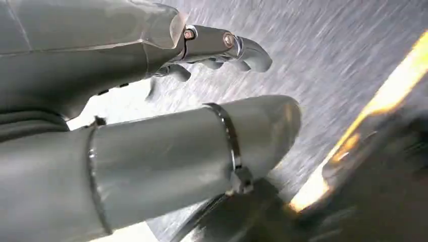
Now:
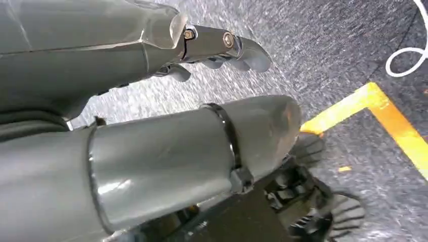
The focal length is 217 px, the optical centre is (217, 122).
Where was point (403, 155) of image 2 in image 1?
out of view
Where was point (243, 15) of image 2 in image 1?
[252, 31]
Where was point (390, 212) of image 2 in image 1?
out of view
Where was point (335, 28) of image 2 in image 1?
out of view
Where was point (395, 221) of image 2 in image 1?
out of view
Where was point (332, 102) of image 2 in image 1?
[390, 70]
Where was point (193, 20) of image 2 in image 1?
hidden
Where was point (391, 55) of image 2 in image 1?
out of view
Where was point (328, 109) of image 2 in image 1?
[388, 79]
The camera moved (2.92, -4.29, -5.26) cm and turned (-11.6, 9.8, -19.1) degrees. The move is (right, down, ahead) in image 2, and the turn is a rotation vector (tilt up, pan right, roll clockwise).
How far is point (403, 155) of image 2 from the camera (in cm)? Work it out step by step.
Same point in image 1: out of view, so can't triangulate
Estimated depth ≈ 50.3 cm
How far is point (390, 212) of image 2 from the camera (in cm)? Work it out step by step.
Same point in image 1: out of view, so can't triangulate
Estimated depth ≈ 52.2 cm
